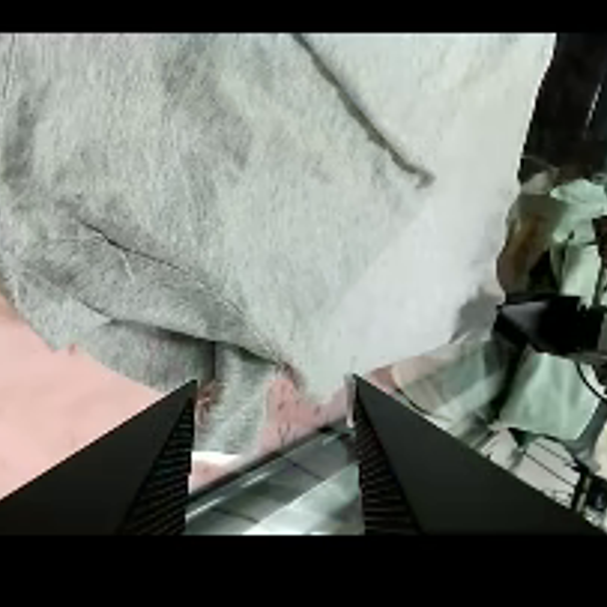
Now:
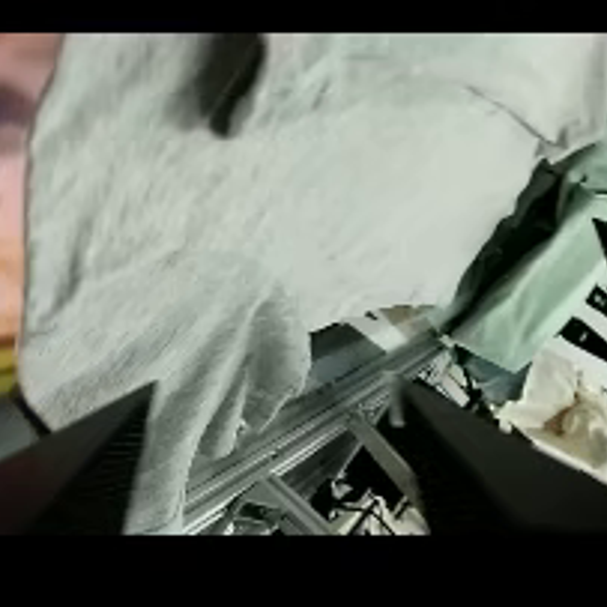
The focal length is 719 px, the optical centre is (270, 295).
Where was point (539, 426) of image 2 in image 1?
out of view
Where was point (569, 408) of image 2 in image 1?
out of view
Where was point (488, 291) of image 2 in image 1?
[518, 366]
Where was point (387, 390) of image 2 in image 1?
hidden
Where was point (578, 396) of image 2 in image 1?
out of view
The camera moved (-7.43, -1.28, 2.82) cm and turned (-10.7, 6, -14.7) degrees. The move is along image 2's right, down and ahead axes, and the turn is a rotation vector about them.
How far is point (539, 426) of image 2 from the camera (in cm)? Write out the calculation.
Match in image 1: out of view, so can't triangulate
Depth: about 232.0 cm
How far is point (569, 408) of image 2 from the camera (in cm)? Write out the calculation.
Match in image 1: out of view, so can't triangulate
Depth: about 226.1 cm
